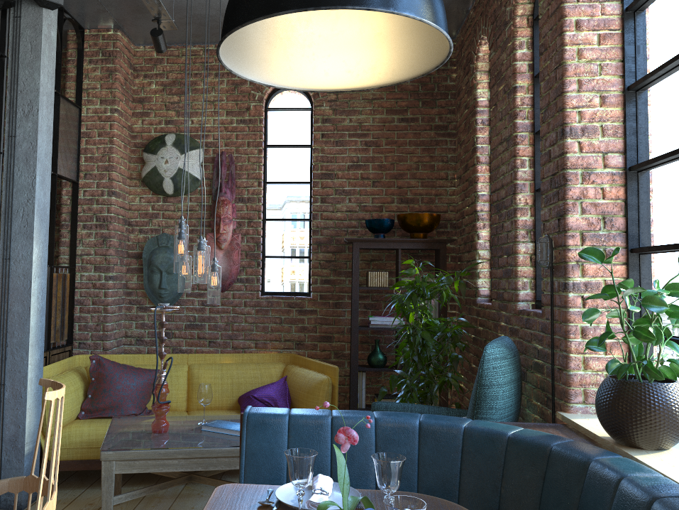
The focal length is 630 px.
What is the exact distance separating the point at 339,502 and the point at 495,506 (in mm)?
631

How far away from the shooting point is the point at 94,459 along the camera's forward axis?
3.87 metres

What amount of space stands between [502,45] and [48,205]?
2.90m

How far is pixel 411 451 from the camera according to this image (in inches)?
96.8

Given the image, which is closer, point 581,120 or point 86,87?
point 581,120

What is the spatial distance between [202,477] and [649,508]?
7.79ft

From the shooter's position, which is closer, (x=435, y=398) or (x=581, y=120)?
(x=581, y=120)

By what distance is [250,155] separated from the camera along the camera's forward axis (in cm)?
510

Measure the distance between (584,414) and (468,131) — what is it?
2470 mm

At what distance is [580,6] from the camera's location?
279cm

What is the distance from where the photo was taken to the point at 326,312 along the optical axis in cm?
505

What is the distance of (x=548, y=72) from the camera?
2958 millimetres

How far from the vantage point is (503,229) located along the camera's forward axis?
3.71 m

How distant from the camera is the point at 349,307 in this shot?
199 inches

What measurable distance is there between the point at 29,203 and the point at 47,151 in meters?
0.37

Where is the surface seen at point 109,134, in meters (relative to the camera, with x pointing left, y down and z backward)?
(1.80, -0.94, -4.72)

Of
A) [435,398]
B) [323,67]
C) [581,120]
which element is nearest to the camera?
[323,67]

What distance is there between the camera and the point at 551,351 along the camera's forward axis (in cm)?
289

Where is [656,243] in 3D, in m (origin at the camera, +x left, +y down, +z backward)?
(-1.24, -0.05, -2.61)

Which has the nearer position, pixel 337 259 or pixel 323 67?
pixel 323 67

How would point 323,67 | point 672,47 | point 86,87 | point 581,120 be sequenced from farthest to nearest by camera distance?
1. point 86,87
2. point 581,120
3. point 672,47
4. point 323,67

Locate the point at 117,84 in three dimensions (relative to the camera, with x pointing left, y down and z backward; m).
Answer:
(1.75, -1.35, -4.74)

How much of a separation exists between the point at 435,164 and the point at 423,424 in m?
3.01
